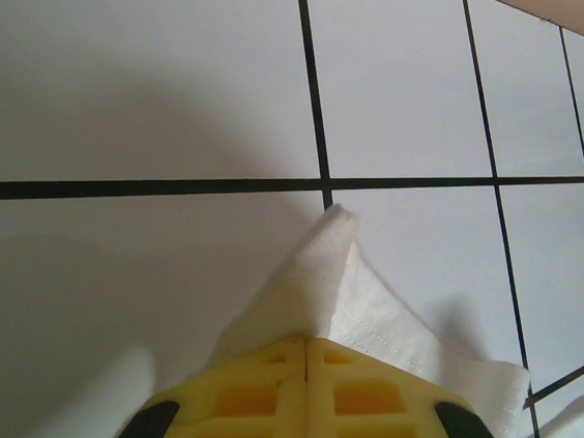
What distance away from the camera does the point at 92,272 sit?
98mm

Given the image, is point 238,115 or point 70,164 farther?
point 238,115

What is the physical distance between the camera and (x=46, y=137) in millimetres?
96

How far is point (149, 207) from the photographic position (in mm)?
106

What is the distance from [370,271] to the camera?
14.3 cm

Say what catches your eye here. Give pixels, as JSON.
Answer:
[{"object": "white t-shirt", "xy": [331, 274]}]

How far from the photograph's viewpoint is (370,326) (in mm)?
140

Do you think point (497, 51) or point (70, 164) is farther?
point (497, 51)

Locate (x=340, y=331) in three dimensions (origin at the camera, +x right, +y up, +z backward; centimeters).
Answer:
(1.6, -3.6, -13.3)

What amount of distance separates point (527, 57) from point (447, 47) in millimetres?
72

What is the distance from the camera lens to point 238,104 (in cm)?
12.4

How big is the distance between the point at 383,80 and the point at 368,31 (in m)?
0.020

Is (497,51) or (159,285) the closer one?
(159,285)

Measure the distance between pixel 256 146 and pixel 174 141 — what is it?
0.025 m

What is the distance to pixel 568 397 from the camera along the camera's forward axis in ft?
0.656

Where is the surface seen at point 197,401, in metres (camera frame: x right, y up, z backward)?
(-0.015, -0.029, -0.065)

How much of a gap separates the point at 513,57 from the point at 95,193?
217 mm

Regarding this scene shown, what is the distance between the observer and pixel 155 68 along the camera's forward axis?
11.1cm
